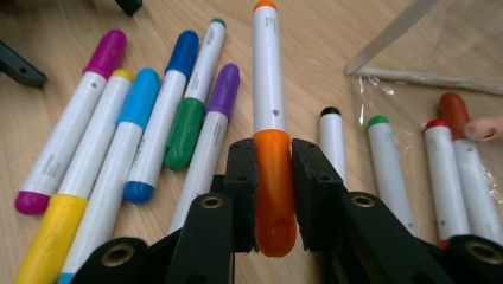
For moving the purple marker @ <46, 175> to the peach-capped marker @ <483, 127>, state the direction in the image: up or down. up
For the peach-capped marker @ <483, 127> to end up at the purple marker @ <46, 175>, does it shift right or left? left
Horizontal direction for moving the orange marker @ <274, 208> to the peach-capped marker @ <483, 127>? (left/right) right
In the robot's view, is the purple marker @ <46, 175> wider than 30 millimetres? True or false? false
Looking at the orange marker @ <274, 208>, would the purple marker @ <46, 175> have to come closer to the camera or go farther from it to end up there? closer
